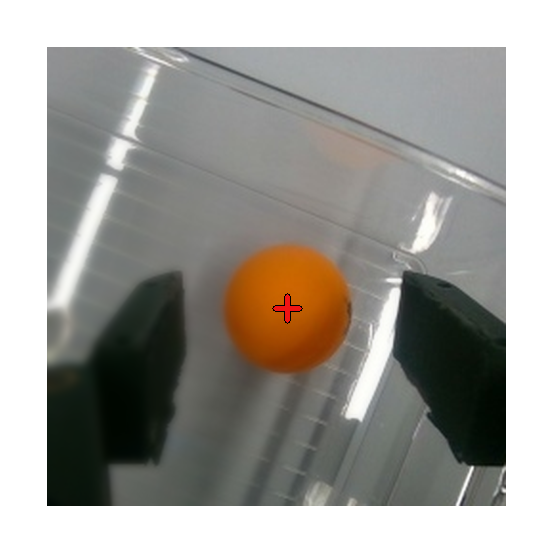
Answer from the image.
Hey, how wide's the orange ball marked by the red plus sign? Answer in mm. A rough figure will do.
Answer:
About 39mm.
